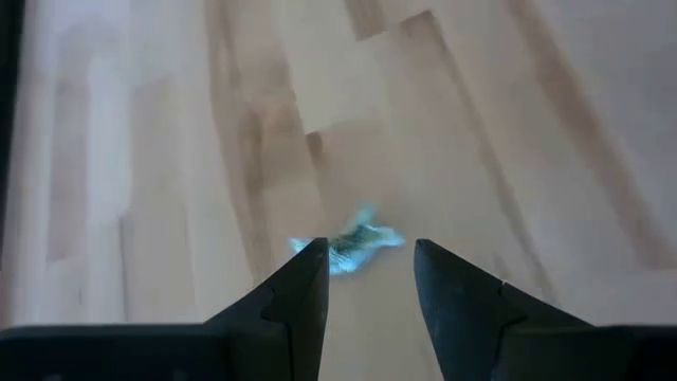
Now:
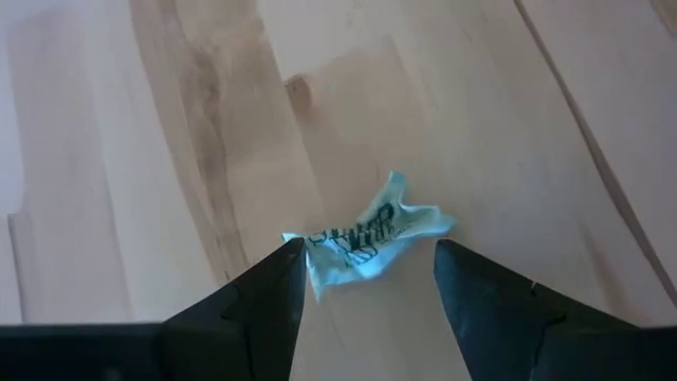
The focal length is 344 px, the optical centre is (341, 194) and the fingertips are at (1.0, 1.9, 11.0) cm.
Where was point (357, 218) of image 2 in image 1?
[340, 231]
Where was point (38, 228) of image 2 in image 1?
[137, 230]
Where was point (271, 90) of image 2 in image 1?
[296, 140]
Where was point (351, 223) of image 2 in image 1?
[337, 235]
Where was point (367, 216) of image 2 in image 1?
[346, 230]
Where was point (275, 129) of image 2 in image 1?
[297, 165]
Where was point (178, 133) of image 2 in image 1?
[234, 165]
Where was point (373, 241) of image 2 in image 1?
[350, 248]
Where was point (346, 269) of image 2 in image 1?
[333, 265]
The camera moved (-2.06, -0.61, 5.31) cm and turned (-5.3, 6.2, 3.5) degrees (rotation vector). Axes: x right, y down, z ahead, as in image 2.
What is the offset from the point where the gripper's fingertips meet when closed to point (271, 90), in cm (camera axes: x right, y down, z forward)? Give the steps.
Match in image 1: (296, 140)
Lens distortion: small
Without the rotation = (296, 140) rotated by (5.3, -6.2, -3.5) degrees = (252, 109)
Parallax in x = 252 - 271 = -19 px
Pixels from centre = 252 - 341 = -89 px
Depth = (focal length · move right - pixels from centre · move ahead) / parallax = (344 · (-2.06) - (-89) · 5.31) / (-19) = (-708.64 - (-472.59)) / (-19) = -236.05 / (-19) = 12.4 cm
Right of the camera = (x - centre x) · depth / focal length = (271 - 341) · 12.4 / 344 = -2.5 cm
Down from the camera = (y - centre y) · depth / focal length = (90 - 194) · 12.4 / 344 = -3.7 cm
From the fingertips = (right, down, depth) - fingertips = (-2.5, -3.7, 12.4) - (1.0, 1.9, 11.0) = (-3.5, -5.6, 1.4) cm
Between the fingers? no
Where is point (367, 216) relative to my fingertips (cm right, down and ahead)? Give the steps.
Match in image 1: (346, 230)
Lens distortion: small
Without the rotation = (346, 230) rotated by (5.3, -6.2, -3.5) degrees = (310, 199)
Parallax in x = 310 - 367 = -57 px
Pixels from centre = 310 - 341 = -31 px
Depth = (focal length · move right - pixels from centre · move ahead) / parallax = (344 · (-2.06) - (-31) · 5.31) / (-57) = (-708.64 - (-164.61)) / (-57) = -544.03 / (-57) = 9.5 cm
Right of the camera = (x - centre x) · depth / focal length = (367 - 341) · 9.5 / 344 = 0.7 cm
Down from the camera = (y - centre y) · depth / focal length = (216 - 194) · 9.5 / 344 = 0.6 cm
From the fingertips = (right, down, depth) - fingertips = (0.7, 0.6, 9.5) - (1.0, 1.9, 11.0) = (-0.3, -1.3, -1.5) cm
Between the fingers? maybe
